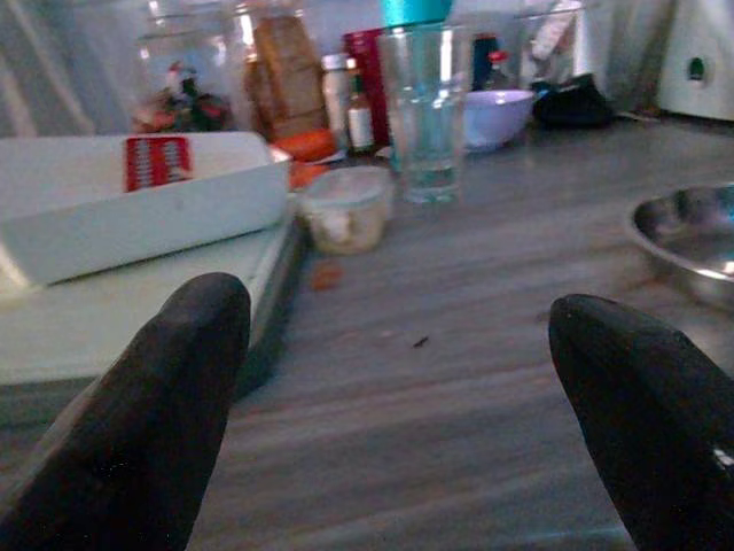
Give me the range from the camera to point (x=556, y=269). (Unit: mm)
298
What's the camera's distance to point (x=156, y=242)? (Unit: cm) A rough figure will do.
33
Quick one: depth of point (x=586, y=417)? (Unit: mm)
84
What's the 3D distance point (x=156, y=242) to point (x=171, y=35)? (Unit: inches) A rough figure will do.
19
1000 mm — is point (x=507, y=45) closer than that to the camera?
yes
